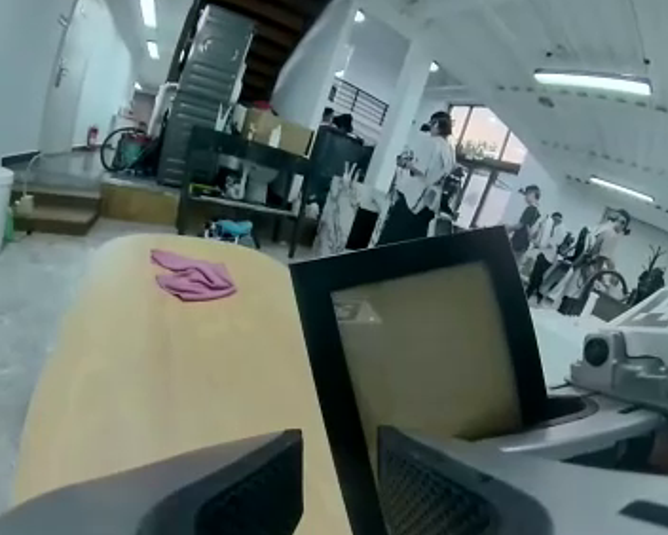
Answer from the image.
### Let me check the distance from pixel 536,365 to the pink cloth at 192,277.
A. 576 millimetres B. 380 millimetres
A

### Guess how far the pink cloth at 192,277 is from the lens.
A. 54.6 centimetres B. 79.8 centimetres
A

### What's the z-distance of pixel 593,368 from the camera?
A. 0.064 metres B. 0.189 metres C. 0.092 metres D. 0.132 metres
D

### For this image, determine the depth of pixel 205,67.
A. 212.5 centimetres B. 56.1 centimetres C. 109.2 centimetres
A

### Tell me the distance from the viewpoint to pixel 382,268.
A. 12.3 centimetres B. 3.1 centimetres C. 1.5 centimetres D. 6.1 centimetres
A

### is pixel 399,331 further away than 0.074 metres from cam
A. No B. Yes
B

